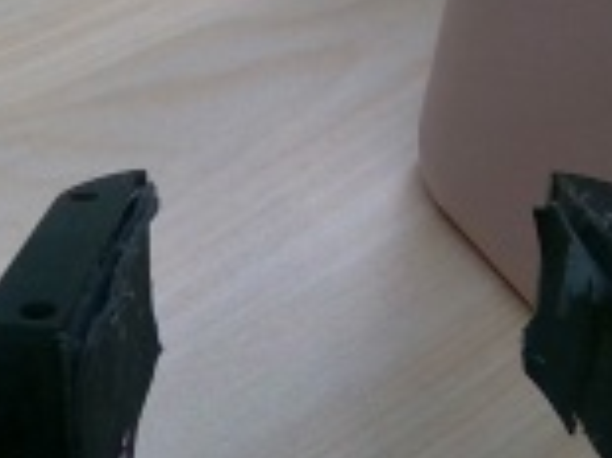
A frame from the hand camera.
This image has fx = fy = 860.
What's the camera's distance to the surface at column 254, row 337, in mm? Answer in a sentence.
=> In this image, the depth of the surface at column 254, row 337 is roughly 177 millimetres.
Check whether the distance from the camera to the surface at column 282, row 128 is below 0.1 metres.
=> No
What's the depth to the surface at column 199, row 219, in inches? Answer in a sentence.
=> The distance from the camera to the surface at column 199, row 219 is 7.5 inches.
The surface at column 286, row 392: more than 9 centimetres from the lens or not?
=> Yes
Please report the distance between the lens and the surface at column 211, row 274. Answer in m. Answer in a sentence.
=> The distance from the camera to the surface at column 211, row 274 is 0.184 metres.
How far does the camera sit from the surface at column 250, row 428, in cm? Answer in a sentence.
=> The surface at column 250, row 428 appears at a camera distance of 16.6 centimetres.
